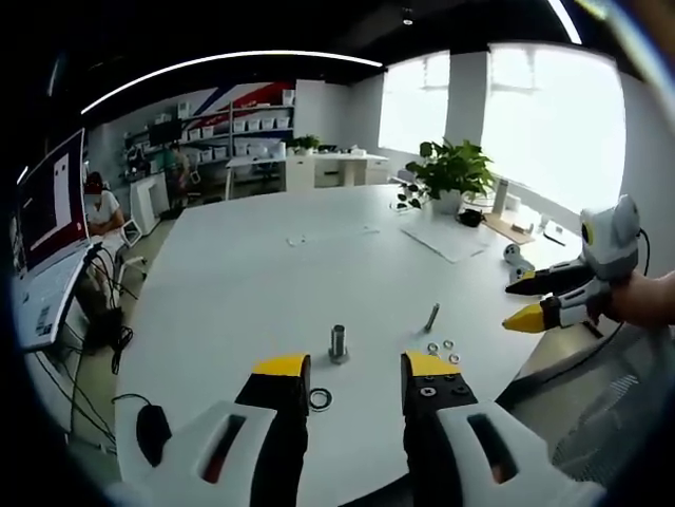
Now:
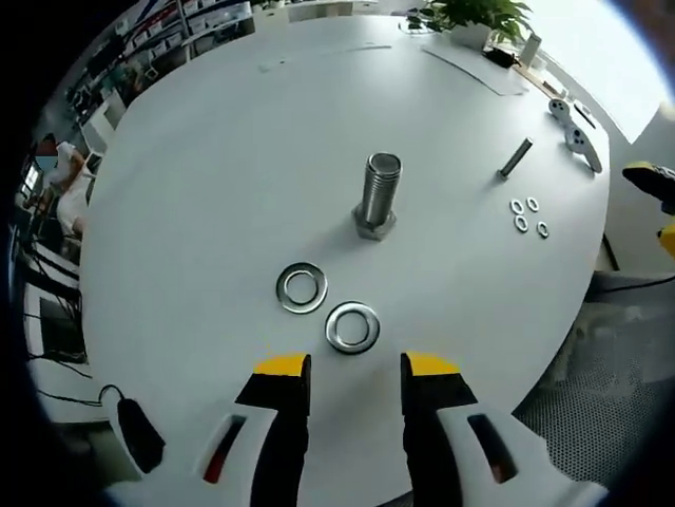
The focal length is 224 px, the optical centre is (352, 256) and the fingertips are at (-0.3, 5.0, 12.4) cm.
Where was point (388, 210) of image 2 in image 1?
[343, 349]
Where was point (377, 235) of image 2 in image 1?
[339, 361]
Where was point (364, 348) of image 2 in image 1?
[325, 409]
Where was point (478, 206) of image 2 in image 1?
[404, 348]
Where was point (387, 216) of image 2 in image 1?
[343, 352]
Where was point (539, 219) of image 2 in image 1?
[452, 352]
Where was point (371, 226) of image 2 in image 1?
[336, 357]
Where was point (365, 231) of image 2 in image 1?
[333, 359]
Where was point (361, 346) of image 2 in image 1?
[323, 408]
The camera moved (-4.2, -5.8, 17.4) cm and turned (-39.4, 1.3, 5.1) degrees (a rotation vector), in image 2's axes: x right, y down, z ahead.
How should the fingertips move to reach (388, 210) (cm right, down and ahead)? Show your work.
Same point in image 1: (343, 349)
Lens distortion: small
Corrected for the turn = (343, 349) rotated by (39.4, -1.3, -5.1) degrees = (339, 189)
Disparity in x = 339 - 388 = -49 px
Pixels from centre = 339 - 352 = -13 px
Depth = (focal length * move right - pixels from centre * move ahead) / disparity = (224 * (-4.2) - (-13) * 17.4) / (-49) = (-940.8 - (-226.2)) / (-49) = -714.6 / (-49) = 14.6 cm
Right of the camera = (x - centre x) * depth / focal length = (388 - 352) * 14.6 / 224 = 2.3 cm
Down from the camera = (y - centre y) * depth / focal length = (210 - 256) * 14.6 / 224 = -3.0 cm
Offset = (right, down, depth) - fingertips = (2.3, -3.0, 14.6) - (-0.3, 5.0, 12.4) = (2.6, -8.0, 2.2) cm
Between the fingers? no
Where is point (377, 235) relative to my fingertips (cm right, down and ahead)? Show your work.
Same point in image 1: (339, 361)
Lens distortion: small
Corrected for the turn = (339, 361) rotated by (39.4, -1.3, -5.1) degrees = (337, 200)
Disparity in x = 337 - 377 = -40 px
Pixels from centre = 337 - 352 = -15 px
Depth = (focal length * move right - pixels from centre * move ahead) / disparity = (224 * (-4.2) - (-15) * 17.4) / (-40) = (-940.8 - (-261)) / (-40) = -679.8 / (-40) = 17.0 cm
Right of the camera = (x - centre x) * depth / focal length = (377 - 352) * 17.0 / 224 = 1.9 cm
Down from the camera = (y - centre y) * depth / focal length = (235 - 256) * 17.0 / 224 = -1.6 cm
Offset = (right, down, depth) - fingertips = (1.9, -1.6, 17.0) - (-0.3, 5.0, 12.4) = (2.2, -6.6, 4.6) cm
Between the fingers? no
